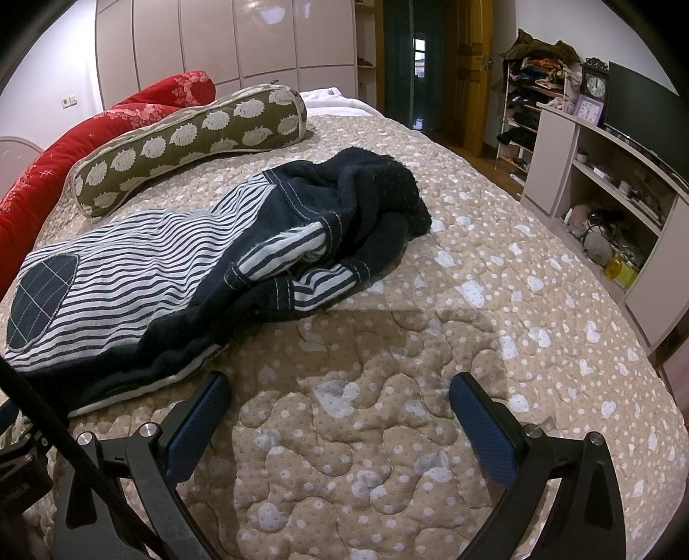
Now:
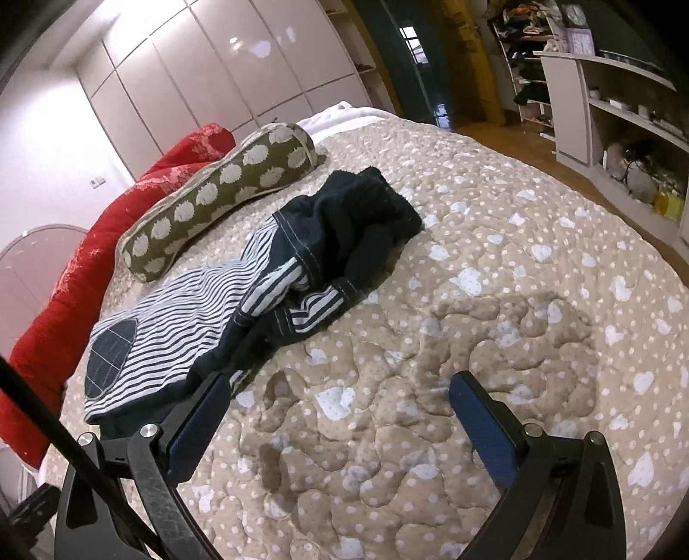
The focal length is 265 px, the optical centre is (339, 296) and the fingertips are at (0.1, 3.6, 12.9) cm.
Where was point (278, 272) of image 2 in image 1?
[297, 234]
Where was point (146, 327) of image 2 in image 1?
[88, 268]
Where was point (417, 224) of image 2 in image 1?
[428, 225]
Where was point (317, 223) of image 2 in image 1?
[347, 192]
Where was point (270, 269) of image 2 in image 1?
[266, 228]
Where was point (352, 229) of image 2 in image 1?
[376, 211]
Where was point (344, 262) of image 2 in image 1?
[361, 243]
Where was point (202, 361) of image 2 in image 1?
[163, 324]
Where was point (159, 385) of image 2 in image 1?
[99, 347]
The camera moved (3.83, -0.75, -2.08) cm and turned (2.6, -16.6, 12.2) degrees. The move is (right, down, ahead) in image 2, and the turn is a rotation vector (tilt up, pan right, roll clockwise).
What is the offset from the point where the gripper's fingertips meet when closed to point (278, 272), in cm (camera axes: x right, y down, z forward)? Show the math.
Match in image 1: (297, 234)
Lens distortion: small
Corrected for the turn = (297, 234) rotated by (-2.6, 16.6, -12.2) degrees = (363, 249)
Parallax in x = 363 - 278 = 85 px
Pixels from centre = 363 - 339 = 24 px
Depth = (focal length × move right - pixels from centre × move ahead) / parallax = (265 × 3.83 - 24 × (-2.08)) / 85 = (1014.95 - (-49.92)) / 85 = 1064.87 / 85 = 12.5 cm
Right of the camera = (x - centre x) × depth / focal length = (278 - 339) × 12.5 / 265 = -2.9 cm
Down from the camera = (y - centre y) × depth / focal length = (272 - 296) × 12.5 / 265 = -1.1 cm
Offset = (right, down, depth) - fingertips = (-2.9, -1.1, 12.5) - (0.1, 3.6, 12.9) = (-3.0, -4.7, -0.4) cm
Between the fingers? no
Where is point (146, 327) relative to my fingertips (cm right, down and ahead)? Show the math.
Match in image 1: (88, 268)
Lens distortion: too large to triangulate
Depth by eye ≈ 18.6 cm
Right of the camera ≈ -16.9 cm
Down from the camera ≈ 2.7 cm
Offset = (right, down, depth) - fingertips = (-16.9, 2.7, 18.6) - (0.1, 3.6, 12.9) = (-17.0, -0.9, 5.7) cm
Between the fingers? no
